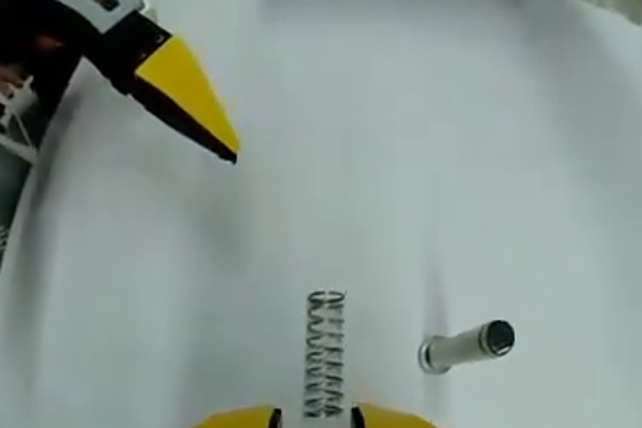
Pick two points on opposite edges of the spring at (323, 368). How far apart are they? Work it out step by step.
Actual span ≈ 5.4 cm
Edge pixels: (323, 290), (323, 418)
Span in the image = 418 − 290 = 128 px
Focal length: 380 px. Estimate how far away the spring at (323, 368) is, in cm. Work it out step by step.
Depth = focal length × actual span / span in the image = 380 × 5.4 / 128 = 16.0 cm
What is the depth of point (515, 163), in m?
0.187
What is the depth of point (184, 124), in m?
0.114
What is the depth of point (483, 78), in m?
0.214
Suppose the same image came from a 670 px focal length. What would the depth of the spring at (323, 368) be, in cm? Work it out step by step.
Depth = focal length × actual span / span in the image = 670 × 5.4 / 128 = 28.3 cm
